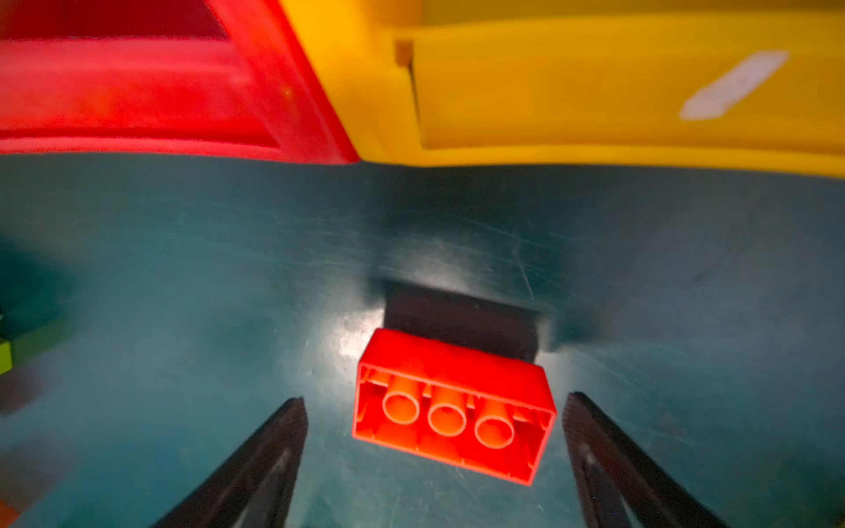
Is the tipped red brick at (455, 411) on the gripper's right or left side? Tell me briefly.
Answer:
The tipped red brick at (455, 411) is positioned to the gripper's right.
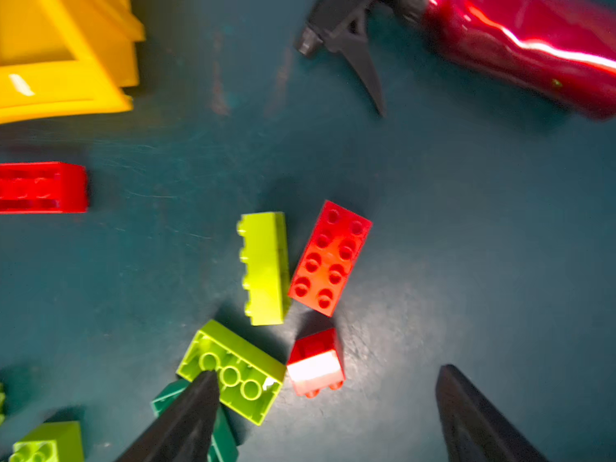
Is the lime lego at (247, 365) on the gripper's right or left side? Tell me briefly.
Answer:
The lime lego at (247, 365) is positioned to the gripper's left.
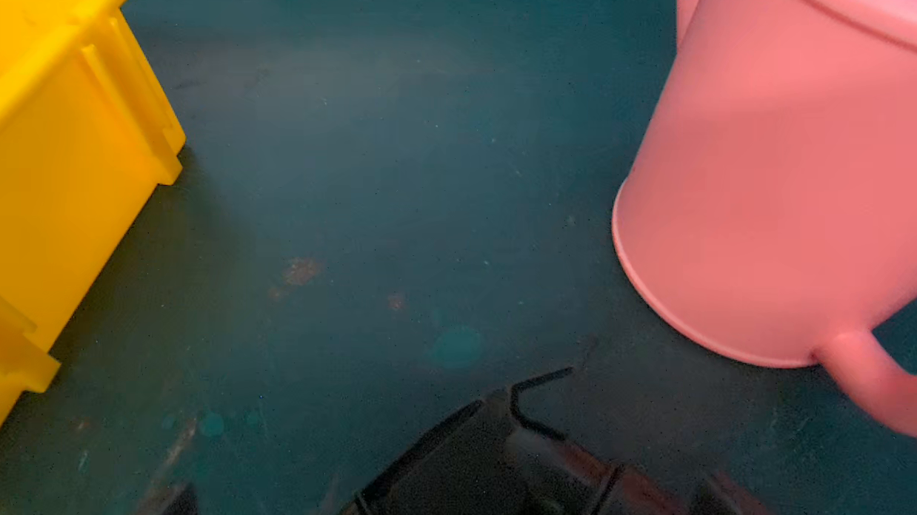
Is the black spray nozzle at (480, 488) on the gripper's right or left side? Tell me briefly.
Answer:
The black spray nozzle at (480, 488) is positioned to the gripper's right.
